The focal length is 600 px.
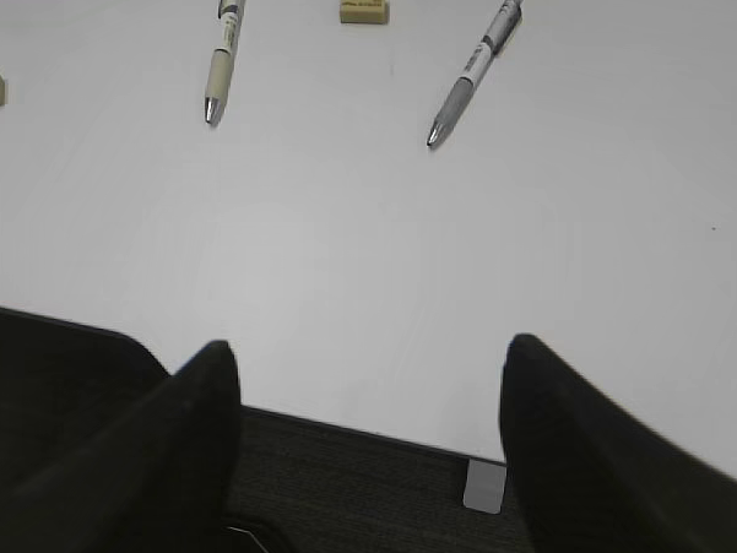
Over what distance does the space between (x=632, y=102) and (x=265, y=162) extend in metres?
0.241

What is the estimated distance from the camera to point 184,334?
0.333 m

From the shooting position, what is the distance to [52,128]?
15.06 inches

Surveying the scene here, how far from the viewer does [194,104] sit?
1.275ft

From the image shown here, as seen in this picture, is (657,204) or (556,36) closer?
(657,204)

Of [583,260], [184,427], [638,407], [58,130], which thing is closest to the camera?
[184,427]

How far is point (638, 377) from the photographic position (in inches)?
12.72

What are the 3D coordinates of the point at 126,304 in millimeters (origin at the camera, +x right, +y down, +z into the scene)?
(-134, 16, 340)

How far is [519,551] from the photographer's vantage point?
0.934 meters

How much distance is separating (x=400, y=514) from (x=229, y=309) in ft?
2.354

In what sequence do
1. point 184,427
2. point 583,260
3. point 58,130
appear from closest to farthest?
point 184,427
point 583,260
point 58,130

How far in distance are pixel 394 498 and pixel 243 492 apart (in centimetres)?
23.6

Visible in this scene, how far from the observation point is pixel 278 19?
0.416m

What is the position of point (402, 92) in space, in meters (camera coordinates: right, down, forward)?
(0.023, -0.121, 0.393)

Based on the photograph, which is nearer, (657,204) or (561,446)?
(561,446)

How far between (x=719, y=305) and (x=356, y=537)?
74.7 centimetres

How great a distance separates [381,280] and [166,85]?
0.641ft

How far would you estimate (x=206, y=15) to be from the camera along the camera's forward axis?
416mm

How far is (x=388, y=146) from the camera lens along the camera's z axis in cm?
37.7

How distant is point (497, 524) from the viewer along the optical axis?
94.4 cm

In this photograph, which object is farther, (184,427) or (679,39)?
(679,39)

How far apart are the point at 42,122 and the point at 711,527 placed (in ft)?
1.379

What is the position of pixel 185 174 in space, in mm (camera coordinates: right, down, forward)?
(-112, -62, 370)
